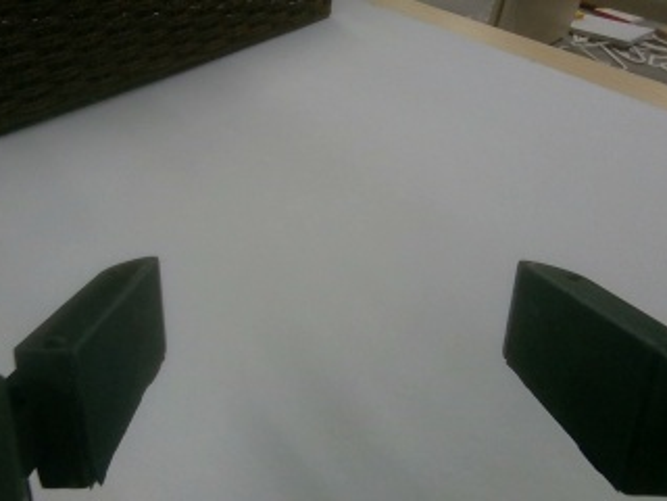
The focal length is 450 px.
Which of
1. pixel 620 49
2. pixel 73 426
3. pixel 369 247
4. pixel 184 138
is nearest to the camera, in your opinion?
pixel 73 426

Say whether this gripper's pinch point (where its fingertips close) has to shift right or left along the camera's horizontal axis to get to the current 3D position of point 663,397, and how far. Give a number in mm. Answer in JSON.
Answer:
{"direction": "right", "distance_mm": 49}

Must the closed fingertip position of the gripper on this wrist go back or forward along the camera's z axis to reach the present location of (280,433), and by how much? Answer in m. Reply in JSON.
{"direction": "forward", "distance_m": 0.075}

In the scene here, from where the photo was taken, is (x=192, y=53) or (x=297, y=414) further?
(x=192, y=53)

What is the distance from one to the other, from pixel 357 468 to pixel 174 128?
27.3cm

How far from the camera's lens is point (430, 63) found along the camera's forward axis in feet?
1.392

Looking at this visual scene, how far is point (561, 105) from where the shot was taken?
0.378 metres

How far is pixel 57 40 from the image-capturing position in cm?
31.7

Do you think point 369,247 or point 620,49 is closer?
point 369,247

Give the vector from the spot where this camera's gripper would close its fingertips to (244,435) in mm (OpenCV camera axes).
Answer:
(-36, 71, 74)

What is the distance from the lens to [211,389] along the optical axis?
199 mm

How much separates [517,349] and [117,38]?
1.236ft

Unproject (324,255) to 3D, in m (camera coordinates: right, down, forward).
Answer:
(-0.006, 0.003, 0.257)

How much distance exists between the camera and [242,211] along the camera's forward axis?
0.913ft

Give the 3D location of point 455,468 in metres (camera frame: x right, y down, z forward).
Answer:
(0.048, 0.086, 0.183)

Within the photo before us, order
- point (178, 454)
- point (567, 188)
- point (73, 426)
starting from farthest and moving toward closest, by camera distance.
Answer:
1. point (567, 188)
2. point (178, 454)
3. point (73, 426)

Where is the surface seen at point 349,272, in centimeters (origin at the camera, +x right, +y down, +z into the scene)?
(0.8, 1.2, 25.0)

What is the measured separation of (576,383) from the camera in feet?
0.274

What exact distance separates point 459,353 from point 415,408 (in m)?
0.036

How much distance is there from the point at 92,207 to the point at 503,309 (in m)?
0.248

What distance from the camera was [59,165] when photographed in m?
0.302

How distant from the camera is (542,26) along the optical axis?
5.958 feet

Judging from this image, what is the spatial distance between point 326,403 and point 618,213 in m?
0.218

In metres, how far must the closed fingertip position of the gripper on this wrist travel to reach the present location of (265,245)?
0.152

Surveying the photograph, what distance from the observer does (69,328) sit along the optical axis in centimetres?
6.8

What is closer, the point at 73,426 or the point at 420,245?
the point at 73,426

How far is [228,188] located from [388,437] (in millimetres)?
181
